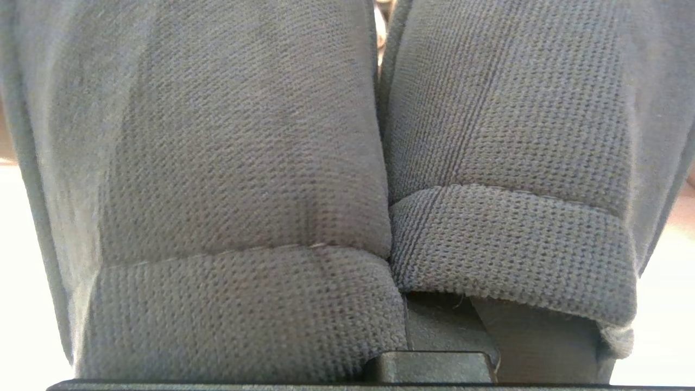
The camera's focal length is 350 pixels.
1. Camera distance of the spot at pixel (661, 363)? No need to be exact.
The estimated depth of the spot at pixel (661, 363) from the camera is 76 centimetres.
